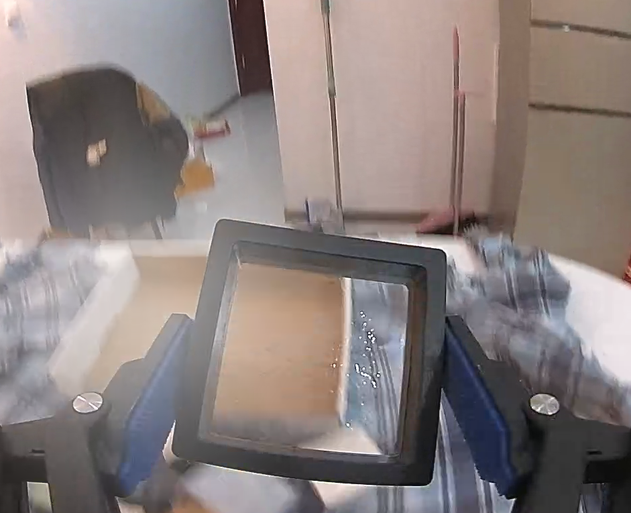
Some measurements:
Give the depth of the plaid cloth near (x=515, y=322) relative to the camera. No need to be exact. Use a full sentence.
In this image, the depth of the plaid cloth near (x=515, y=322) is roughly 12 in.

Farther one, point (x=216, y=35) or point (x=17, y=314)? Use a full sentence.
Given point (x=216, y=35) and point (x=17, y=314), the farther one from the lens is point (x=216, y=35).

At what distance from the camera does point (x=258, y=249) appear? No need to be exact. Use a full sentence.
The estimated depth of point (x=258, y=249) from the camera is 5 in.

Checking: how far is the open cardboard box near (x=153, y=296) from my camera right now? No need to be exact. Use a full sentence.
The open cardboard box near (x=153, y=296) lies at roughly 16 in from the camera.

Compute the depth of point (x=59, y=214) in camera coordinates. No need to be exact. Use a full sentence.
Relative to the camera, point (x=59, y=214) sits at a depth of 58 in.

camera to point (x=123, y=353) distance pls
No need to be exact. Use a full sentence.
In this image, the depth of point (x=123, y=353) is roughly 14 in.

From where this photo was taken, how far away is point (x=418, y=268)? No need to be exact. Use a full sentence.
The scene depth at point (x=418, y=268) is 5 in.

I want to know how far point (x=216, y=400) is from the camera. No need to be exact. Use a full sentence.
Along the camera's viewing axis, point (x=216, y=400) is 4 in out.

